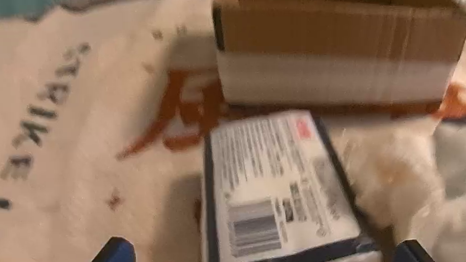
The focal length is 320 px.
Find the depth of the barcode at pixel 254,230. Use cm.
14.8
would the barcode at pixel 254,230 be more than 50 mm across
no
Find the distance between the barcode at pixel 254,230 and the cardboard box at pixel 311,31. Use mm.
148
